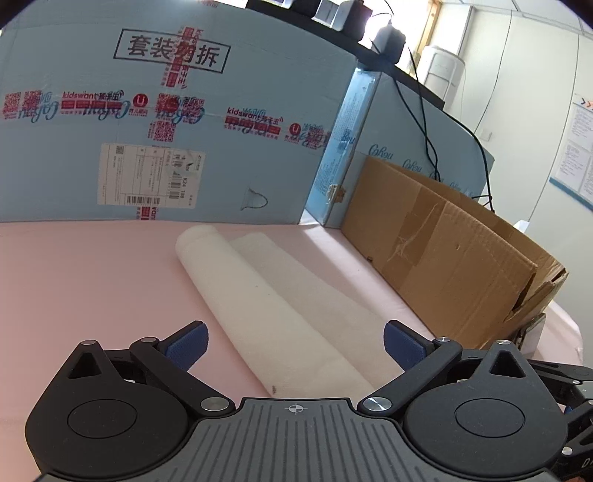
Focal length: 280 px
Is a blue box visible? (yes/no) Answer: yes
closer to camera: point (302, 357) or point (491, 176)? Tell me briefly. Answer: Checking point (302, 357) against point (491, 176), the one with less depth is point (302, 357).
